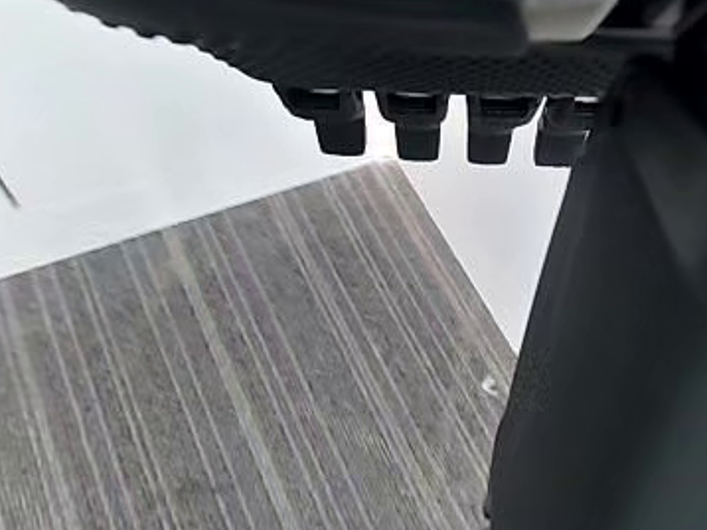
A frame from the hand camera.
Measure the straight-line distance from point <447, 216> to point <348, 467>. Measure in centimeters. Close to 28.7 cm.
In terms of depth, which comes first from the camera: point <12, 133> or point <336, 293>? Should be point <12, 133>.
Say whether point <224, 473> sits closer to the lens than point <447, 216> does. Yes
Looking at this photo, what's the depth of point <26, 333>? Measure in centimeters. Estimated at 62.3 cm.
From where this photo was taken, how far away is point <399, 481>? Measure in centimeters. It's 58.3 cm away.
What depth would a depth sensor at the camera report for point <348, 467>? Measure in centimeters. The depth is 58.6 cm.
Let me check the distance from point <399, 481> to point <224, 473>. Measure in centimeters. 16.1 cm
